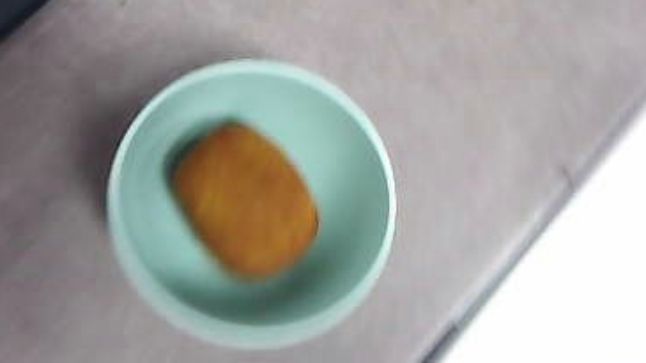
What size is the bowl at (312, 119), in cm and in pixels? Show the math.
Real span: about 12.2 cm
Edge pixels: (107, 204), (395, 204)
Span in the image = 395 - 107 = 288 px
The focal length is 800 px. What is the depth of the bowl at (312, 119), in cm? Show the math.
Distance from the camera = focal length * real span / span in the image = 800 * 12.2 / 288 = 33.9 cm
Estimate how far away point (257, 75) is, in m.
0.347
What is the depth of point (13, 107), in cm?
37.8
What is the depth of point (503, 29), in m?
0.433
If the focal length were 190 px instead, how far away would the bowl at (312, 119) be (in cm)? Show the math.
Distance from the camera = focal length * real span / span in the image = 190 * 12.2 / 288 = 8.0 cm
